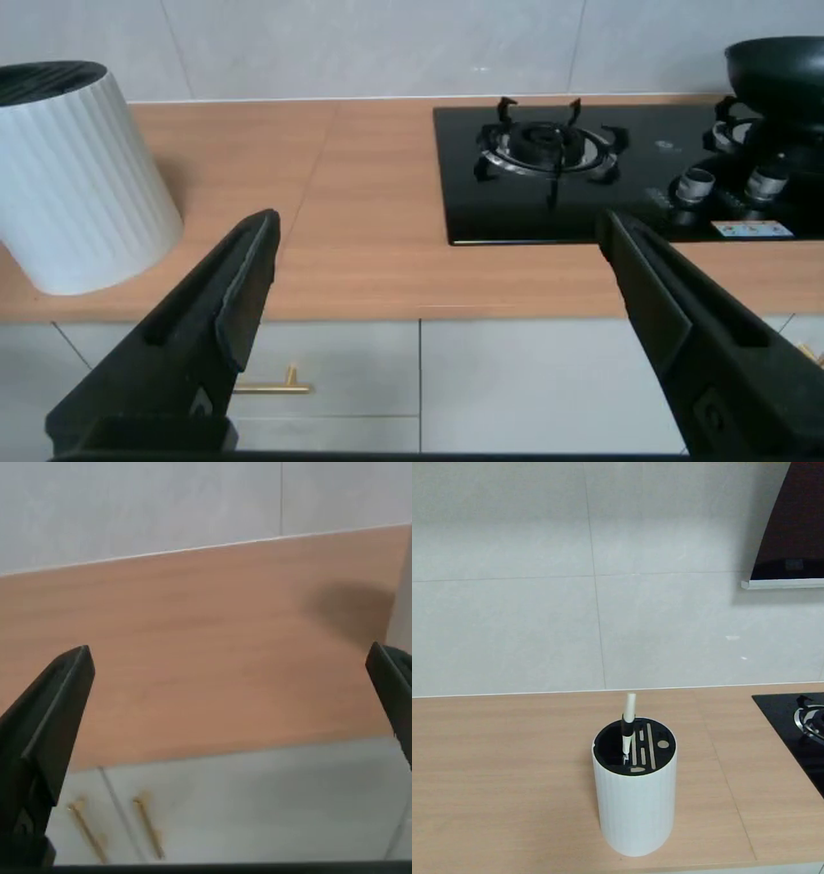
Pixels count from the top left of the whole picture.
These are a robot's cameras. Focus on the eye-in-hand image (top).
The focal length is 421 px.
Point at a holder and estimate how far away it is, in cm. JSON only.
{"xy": [77, 173], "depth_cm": 37.9}
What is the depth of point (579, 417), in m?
0.55
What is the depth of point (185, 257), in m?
0.46
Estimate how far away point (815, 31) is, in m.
0.81
